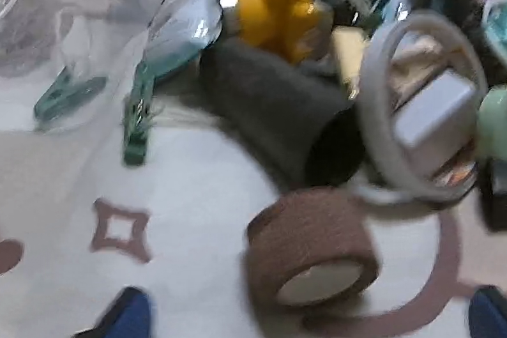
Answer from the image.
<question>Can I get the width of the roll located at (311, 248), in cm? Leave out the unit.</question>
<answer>4.1</answer>
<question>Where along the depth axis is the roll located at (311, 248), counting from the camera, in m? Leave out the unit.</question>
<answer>0.113</answer>
